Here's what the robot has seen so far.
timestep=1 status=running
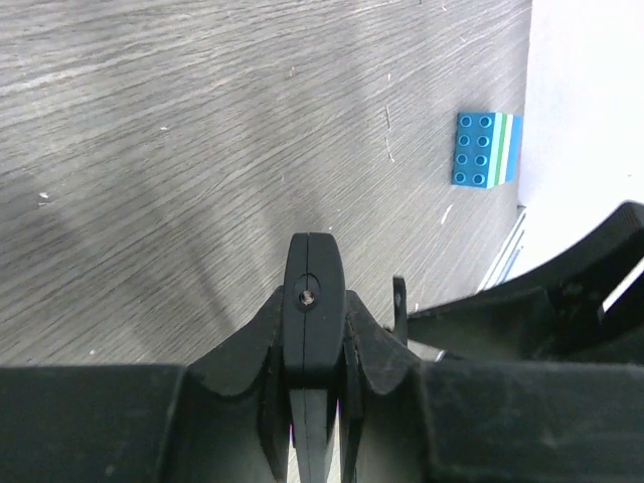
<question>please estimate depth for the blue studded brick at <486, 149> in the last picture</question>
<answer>About 14.5 in</answer>
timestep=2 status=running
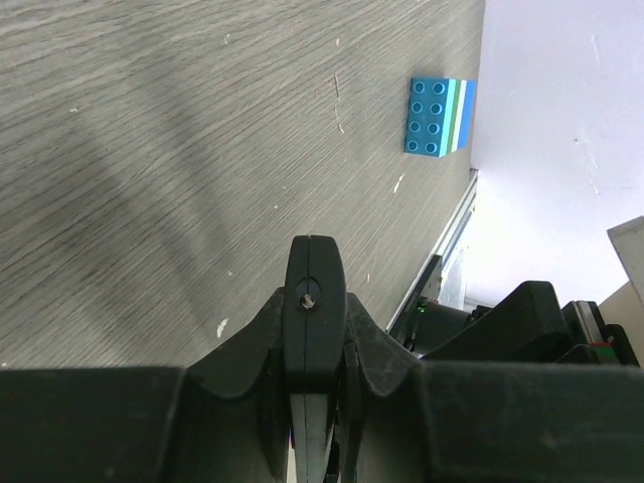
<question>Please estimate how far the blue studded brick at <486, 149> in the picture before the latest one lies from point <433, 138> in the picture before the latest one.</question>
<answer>About 2.4 in</answer>
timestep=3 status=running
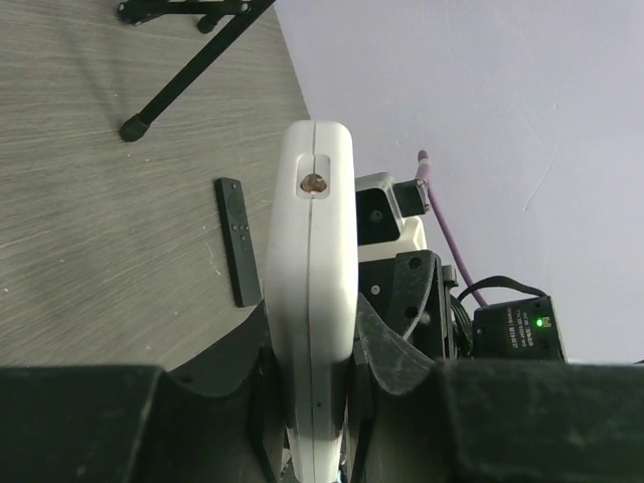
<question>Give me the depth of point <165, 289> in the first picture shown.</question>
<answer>About 6.3 in</answer>
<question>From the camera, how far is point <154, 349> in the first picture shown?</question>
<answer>About 6.3 in</answer>
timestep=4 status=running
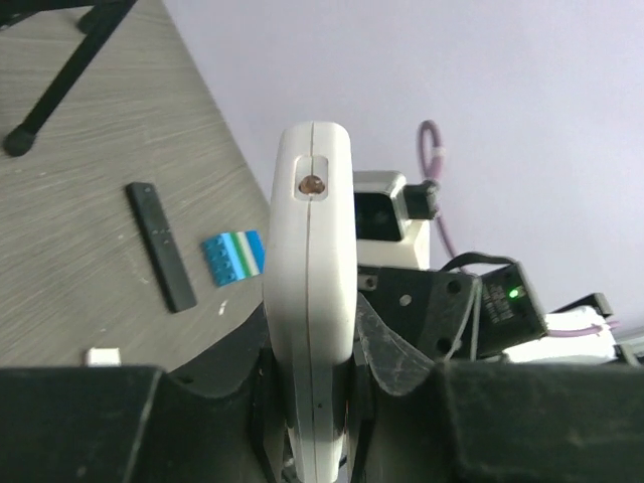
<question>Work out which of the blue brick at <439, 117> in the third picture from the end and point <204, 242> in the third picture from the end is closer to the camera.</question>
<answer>Point <204, 242> in the third picture from the end</answer>
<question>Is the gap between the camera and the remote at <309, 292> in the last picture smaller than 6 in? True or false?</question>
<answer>True</answer>
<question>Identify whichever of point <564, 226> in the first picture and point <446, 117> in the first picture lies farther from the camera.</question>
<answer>Point <564, 226> in the first picture</answer>
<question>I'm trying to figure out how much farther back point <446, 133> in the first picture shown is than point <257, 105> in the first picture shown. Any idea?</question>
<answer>About 7.1 in</answer>
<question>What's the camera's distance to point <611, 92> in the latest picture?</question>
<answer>About 26.6 in</answer>
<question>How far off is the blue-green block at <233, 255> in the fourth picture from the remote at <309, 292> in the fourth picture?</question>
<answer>About 19.9 in</answer>
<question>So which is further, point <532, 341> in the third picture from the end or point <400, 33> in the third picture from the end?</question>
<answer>Point <400, 33> in the third picture from the end</answer>
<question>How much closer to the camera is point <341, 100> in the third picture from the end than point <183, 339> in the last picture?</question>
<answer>8.0 in</answer>
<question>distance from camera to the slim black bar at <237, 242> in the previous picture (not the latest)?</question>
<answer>About 19.7 in</answer>
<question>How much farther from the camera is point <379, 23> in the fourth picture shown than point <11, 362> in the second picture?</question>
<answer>22.1 in</answer>
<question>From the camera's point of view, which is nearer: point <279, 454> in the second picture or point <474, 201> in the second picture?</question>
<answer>Point <279, 454> in the second picture</answer>
